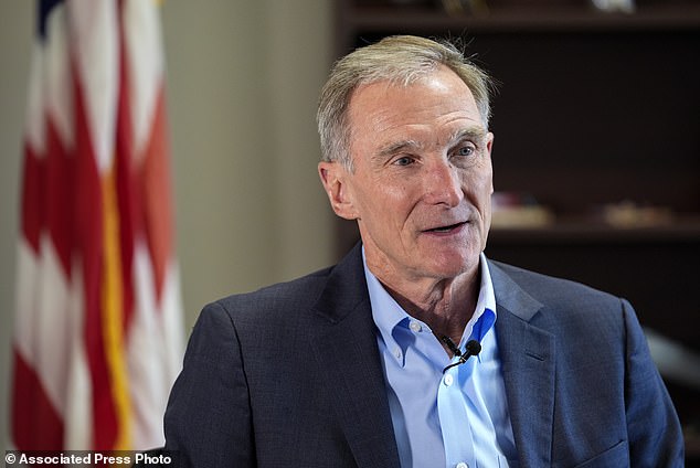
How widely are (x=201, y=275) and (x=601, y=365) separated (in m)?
3.02

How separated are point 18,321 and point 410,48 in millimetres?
2339

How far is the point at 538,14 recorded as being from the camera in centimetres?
575

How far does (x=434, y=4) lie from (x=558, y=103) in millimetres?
594

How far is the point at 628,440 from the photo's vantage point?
10.8 ft

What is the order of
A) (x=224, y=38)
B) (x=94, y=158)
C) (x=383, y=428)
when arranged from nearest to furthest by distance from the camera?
(x=383, y=428)
(x=94, y=158)
(x=224, y=38)

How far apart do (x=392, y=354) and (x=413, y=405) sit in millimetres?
135

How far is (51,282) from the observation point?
17.1 feet

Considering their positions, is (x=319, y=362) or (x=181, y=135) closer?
(x=319, y=362)

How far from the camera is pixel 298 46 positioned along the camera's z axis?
6.13 metres

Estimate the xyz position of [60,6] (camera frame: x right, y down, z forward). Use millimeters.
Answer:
(-791, -622, 5250)

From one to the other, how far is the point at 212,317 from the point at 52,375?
6.58ft

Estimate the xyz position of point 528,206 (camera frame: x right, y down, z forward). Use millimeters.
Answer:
(553, -84, 5969)

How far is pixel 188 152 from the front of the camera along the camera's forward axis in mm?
6125

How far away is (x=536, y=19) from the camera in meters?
5.74

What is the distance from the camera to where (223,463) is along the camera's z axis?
121 inches

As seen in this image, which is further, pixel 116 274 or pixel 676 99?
pixel 676 99

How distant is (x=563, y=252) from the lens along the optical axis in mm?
6305

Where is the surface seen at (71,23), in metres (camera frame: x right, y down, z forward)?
(-0.76, -0.57, 5.25)

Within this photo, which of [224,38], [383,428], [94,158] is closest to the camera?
[383,428]

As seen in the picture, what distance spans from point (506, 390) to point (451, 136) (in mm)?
444

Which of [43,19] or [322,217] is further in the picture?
[322,217]

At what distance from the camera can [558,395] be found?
10.6ft
